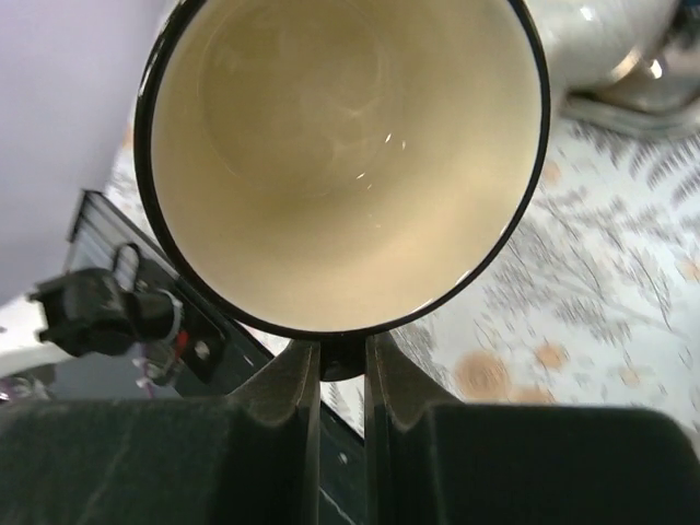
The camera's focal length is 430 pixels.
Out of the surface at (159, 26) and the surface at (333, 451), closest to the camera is the surface at (333, 451).
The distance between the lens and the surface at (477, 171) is twelve centimetres.
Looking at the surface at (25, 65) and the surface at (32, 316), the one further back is the surface at (25, 65).
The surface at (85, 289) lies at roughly forty-four centimetres from the camera.
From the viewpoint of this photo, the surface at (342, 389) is forty centimetres away.
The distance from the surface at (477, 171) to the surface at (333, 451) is thirty-five centimetres.
